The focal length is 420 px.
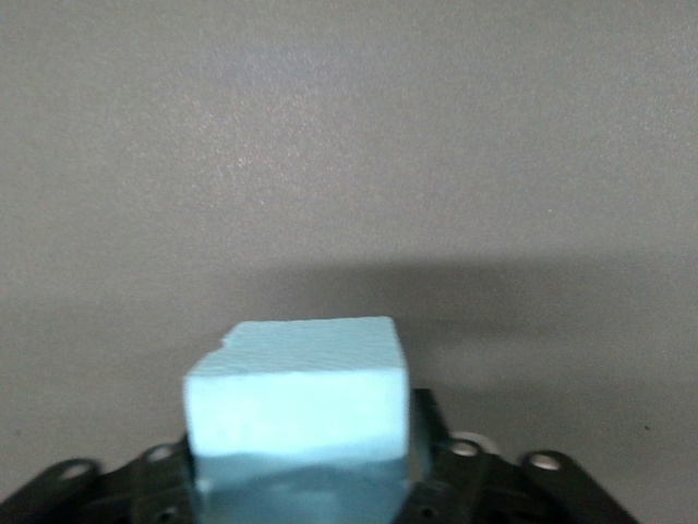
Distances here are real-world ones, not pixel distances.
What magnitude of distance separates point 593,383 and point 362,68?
149mm

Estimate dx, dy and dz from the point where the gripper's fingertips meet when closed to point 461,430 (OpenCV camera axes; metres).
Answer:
(0.054, 0.003, 0.003)

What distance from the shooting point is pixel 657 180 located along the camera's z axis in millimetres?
155

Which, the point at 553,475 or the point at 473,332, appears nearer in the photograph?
the point at 553,475

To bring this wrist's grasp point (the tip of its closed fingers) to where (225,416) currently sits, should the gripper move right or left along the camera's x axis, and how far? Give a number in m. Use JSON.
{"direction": "left", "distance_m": 0.022}

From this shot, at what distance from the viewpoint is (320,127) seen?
0.511 feet

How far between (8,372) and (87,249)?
2.40 inches

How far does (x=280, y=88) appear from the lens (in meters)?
0.155

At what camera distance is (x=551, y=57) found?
15.1cm

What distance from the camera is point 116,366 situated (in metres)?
0.167

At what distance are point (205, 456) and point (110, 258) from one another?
0.093 m

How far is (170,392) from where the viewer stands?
6.59 inches

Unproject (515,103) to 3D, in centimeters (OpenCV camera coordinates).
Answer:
(5.9, -6.0, 15.3)

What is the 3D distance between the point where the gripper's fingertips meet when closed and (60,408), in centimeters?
10.8

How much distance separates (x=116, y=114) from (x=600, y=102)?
17.9 centimetres

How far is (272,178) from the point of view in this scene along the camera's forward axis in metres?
0.158

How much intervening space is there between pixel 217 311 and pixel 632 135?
0.552ft

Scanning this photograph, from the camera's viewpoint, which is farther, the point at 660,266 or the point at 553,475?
the point at 660,266

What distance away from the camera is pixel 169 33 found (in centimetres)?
15.3

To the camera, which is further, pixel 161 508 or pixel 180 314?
pixel 180 314

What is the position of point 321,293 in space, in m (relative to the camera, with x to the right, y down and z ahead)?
(-0.012, 0.010, 0.162)

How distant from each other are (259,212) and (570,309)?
0.407 feet

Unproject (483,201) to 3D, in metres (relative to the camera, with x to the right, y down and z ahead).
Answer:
(0.049, -0.024, 0.157)

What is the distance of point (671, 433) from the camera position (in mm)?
165
